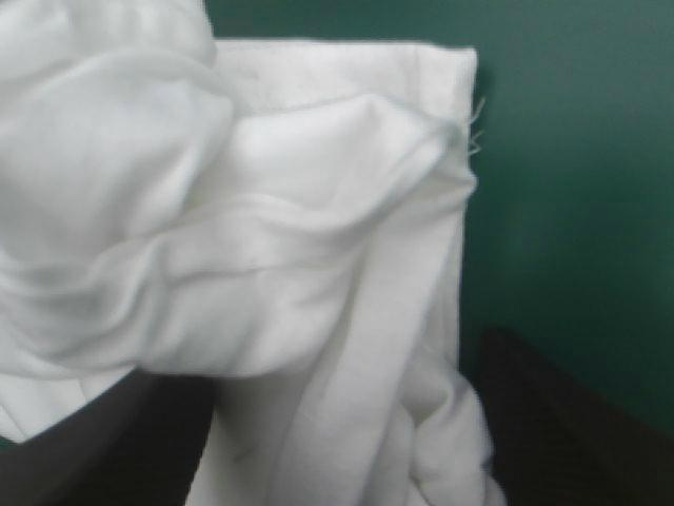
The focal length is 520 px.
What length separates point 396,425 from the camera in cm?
9.7

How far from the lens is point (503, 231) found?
0.374 feet

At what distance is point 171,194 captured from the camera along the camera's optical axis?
0.088m

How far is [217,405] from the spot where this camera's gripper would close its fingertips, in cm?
3.0

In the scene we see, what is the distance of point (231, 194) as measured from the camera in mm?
93

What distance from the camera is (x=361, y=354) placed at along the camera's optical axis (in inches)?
3.69

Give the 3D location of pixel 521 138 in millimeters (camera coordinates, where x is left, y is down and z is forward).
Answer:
(-39, -19, 110)

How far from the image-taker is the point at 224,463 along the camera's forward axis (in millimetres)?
109

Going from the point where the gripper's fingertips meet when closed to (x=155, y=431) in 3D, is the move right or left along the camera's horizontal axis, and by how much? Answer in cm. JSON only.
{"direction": "left", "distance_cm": 3.2}

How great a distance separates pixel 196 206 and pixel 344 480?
55mm

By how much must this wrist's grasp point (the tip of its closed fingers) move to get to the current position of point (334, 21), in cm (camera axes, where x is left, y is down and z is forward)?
(0.2, -8.3, 0.6)

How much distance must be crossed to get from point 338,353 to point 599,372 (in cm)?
5.6

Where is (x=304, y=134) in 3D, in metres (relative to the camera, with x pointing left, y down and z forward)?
(0.006, -0.017, 0.093)

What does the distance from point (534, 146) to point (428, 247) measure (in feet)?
0.112

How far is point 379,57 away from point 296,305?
0.052 meters

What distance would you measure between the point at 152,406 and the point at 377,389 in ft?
0.127

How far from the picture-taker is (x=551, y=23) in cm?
10.6

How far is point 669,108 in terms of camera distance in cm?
9.8

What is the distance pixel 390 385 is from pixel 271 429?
2.6 cm

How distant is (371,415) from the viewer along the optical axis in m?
0.093

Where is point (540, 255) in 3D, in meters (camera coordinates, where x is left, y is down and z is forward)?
(-0.044, 0.006, 0.111)
